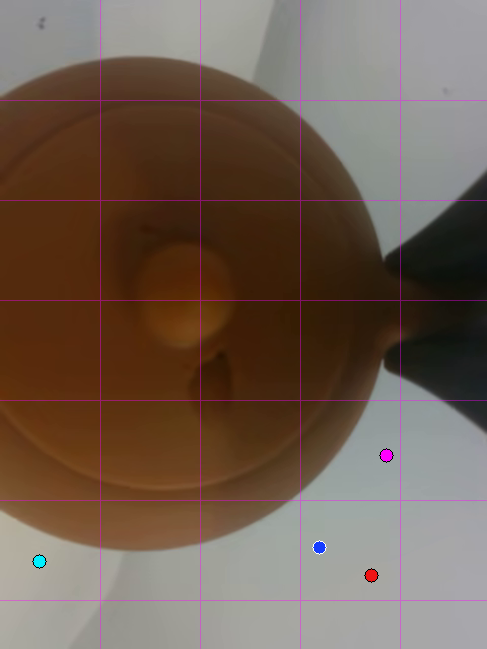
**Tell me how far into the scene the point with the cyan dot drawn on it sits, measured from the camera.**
14.6 in

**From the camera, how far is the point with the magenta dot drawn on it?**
18.2 in

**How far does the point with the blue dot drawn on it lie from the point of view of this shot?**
18.1 in

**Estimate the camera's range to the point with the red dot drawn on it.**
17.8 in

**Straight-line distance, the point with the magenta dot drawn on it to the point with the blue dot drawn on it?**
3.3 in

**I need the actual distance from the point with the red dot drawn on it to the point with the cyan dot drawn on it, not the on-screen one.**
9.2 in

